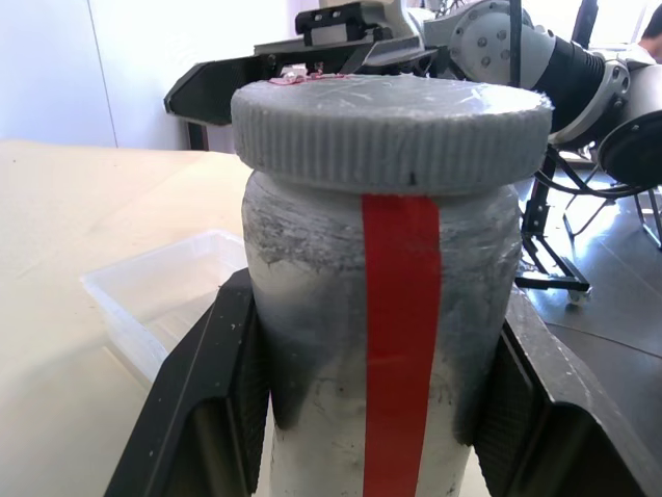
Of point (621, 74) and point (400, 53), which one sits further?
point (621, 74)

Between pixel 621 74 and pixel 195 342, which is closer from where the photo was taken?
pixel 195 342

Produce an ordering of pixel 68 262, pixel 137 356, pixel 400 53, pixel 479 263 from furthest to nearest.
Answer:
1. pixel 68 262
2. pixel 137 356
3. pixel 400 53
4. pixel 479 263

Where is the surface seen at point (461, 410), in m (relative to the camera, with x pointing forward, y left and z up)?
(0.068, -0.022, -0.027)

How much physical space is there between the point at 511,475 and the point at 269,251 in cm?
5.2

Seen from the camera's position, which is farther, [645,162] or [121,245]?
[121,245]

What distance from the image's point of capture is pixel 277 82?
0.235 ft

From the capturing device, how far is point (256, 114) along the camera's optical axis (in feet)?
0.189

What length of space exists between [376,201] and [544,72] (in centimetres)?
25.7

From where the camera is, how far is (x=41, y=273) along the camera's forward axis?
33.2 cm

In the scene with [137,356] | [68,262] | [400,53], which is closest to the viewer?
[400,53]

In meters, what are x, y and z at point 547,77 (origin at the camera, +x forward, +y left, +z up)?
(0.256, -0.136, 0.108)

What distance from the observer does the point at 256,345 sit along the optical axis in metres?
0.071

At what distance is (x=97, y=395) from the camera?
0.724 ft

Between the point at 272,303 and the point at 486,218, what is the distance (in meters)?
0.035

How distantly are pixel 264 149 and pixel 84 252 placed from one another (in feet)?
1.233

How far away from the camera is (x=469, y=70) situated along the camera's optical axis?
247 mm

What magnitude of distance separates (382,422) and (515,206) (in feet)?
0.132

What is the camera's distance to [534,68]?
25.2cm

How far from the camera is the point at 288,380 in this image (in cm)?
7.0

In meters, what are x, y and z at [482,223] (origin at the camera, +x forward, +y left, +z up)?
(0.058, -0.022, 0.004)

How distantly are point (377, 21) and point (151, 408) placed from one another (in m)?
0.202

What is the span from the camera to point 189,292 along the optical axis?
0.305 m
